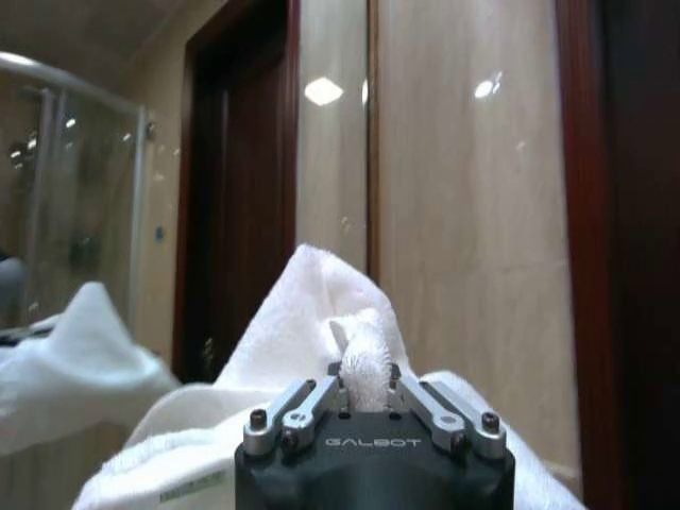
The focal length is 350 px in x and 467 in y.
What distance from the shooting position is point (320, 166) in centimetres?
108.0

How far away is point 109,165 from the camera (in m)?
1.973

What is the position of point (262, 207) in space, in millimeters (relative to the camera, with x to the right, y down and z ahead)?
(-308, -142, 1320)

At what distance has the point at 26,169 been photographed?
1750 millimetres

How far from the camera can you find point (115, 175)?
80.13 inches

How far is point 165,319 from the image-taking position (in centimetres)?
154.7

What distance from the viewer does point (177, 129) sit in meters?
1.646

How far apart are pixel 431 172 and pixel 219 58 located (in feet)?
3.824

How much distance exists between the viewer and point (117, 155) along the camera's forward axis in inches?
77.18

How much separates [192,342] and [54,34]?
75.23 inches

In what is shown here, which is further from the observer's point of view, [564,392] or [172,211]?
[172,211]

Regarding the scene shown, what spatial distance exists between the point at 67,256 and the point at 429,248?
209.2 centimetres

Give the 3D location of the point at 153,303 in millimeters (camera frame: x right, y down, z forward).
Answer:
(-887, 159, 1616)

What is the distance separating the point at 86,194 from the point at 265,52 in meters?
1.345

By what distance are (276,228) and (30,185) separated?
1476mm

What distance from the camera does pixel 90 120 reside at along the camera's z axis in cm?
183.4

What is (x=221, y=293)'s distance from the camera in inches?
57.74

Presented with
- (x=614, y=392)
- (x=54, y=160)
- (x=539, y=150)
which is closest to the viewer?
(x=614, y=392)

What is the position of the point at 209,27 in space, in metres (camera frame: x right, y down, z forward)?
(-0.588, -0.757, 1.519)

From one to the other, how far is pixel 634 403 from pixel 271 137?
118.6 centimetres

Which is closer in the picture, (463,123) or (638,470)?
(638,470)

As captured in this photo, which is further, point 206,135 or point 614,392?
point 206,135

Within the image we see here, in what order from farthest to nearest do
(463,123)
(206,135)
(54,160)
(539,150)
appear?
(54,160) → (206,135) → (463,123) → (539,150)
